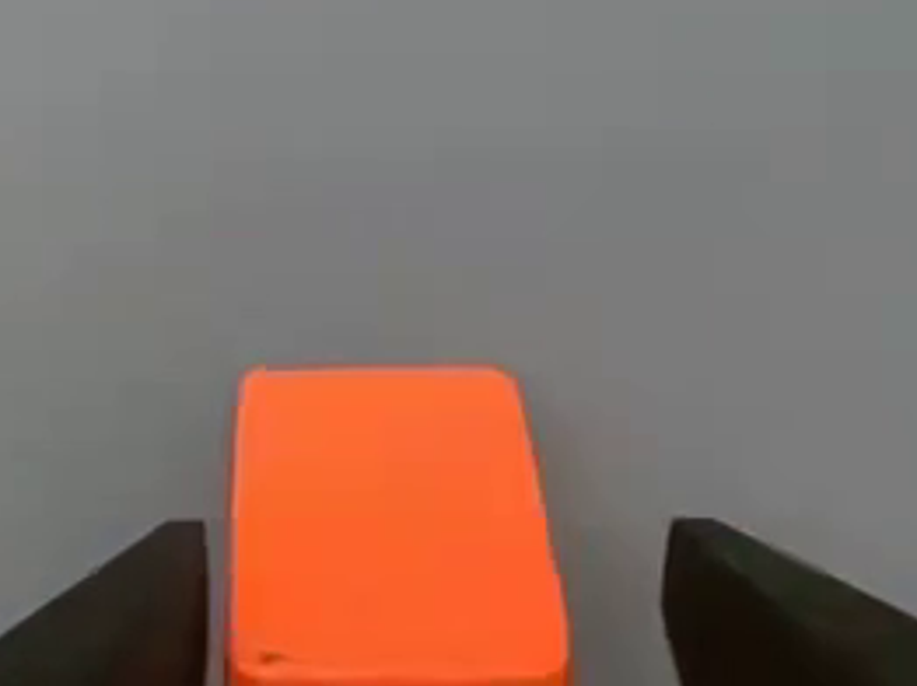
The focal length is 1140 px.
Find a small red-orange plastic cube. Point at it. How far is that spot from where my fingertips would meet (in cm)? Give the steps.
Where the fingertips would meet: at (436, 562), depth ≈ 10.9 cm
Small red-orange plastic cube: at (393, 523), depth ≈ 9.8 cm
Forward = object depth - fingertip depth = 9.8 - 10.9 = -1.1 cm
Right of the fingertips ≈ -0.5 cm
Down from the fingertips ≈ -0.5 cm
Distance = √(forward² + right² + down²) = √((-1.1)² + (-0.5)² + (-0.5)²) = 1.3 cm
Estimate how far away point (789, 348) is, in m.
0.124
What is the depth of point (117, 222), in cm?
12.8
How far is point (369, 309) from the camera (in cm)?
12.5
